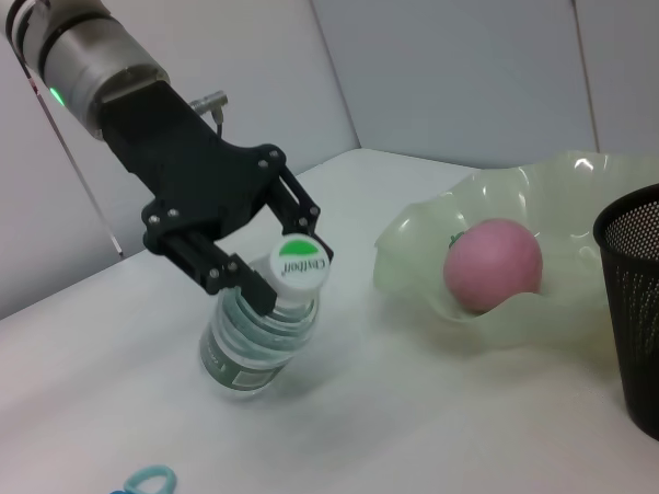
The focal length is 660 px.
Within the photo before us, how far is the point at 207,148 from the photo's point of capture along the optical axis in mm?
349

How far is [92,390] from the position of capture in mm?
546

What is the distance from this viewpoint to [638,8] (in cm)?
47.9

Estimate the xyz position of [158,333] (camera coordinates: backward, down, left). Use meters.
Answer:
(-0.601, 0.078, 0.155)

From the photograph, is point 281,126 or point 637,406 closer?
point 637,406

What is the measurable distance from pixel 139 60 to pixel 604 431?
0.310 meters

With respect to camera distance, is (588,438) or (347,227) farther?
(347,227)

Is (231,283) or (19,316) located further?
(19,316)

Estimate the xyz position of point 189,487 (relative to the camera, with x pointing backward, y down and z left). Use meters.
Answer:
(-0.400, 0.145, 0.084)

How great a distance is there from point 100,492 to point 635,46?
484 mm

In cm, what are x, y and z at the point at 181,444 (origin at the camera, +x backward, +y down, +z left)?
(-44.2, 13.1, 9.8)

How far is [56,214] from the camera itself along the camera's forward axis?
790 mm

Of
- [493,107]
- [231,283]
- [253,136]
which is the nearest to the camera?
[231,283]

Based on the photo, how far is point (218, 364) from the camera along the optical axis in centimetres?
38.9

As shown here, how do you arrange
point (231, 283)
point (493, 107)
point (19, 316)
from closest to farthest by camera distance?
point (231, 283), point (493, 107), point (19, 316)

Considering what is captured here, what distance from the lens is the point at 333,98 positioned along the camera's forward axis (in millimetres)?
902

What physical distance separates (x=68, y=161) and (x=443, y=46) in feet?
1.465

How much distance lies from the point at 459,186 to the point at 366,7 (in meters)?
0.318

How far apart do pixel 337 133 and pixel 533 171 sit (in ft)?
1.401

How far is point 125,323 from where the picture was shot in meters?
0.643

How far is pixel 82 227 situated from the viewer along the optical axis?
0.807 m

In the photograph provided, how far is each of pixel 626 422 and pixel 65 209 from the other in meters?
0.663

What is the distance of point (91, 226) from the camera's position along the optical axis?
0.812 metres
